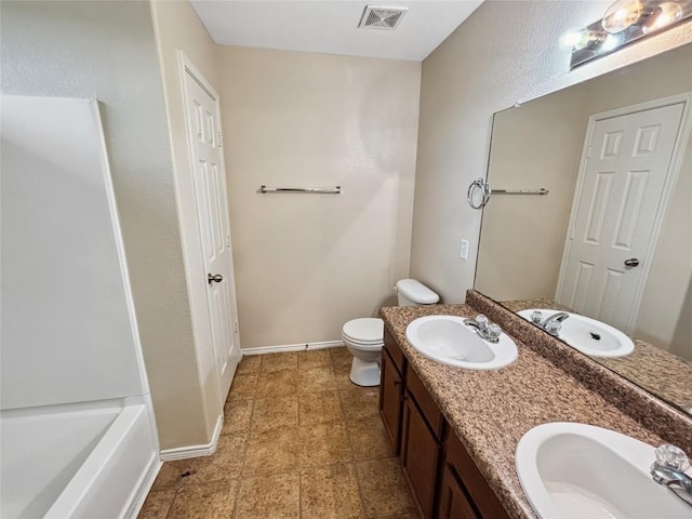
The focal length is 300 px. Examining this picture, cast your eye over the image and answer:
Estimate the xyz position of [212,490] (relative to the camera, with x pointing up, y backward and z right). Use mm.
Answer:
(-1157, -1485, -669)

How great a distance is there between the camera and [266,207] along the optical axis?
237 centimetres

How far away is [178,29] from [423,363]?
1873 millimetres

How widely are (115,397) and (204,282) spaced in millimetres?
692

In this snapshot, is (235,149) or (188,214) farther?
(235,149)

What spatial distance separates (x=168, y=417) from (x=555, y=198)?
2176 millimetres

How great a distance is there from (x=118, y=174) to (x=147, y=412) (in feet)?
3.92

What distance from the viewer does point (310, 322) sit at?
270cm

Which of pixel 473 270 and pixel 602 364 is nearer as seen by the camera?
pixel 602 364

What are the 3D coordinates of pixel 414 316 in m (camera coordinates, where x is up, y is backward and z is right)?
(-0.30, -1.58, 0.37)

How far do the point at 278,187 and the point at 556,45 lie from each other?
1819 mm

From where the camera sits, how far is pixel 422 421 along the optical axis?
3.94ft

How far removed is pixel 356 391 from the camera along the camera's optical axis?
2.21 metres

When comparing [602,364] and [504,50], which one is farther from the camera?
[504,50]

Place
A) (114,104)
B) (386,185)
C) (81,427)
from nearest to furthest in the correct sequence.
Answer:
(114,104) < (81,427) < (386,185)

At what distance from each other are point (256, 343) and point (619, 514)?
2.43 metres

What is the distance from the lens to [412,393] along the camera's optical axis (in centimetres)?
132

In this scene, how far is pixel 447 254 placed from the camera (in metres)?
2.04

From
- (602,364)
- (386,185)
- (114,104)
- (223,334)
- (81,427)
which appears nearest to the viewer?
(602,364)

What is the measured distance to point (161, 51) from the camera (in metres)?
1.22

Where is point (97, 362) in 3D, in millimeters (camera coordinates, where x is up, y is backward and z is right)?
(-496, -1423, -1191)

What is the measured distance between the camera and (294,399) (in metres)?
2.12

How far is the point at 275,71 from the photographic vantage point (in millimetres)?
2162
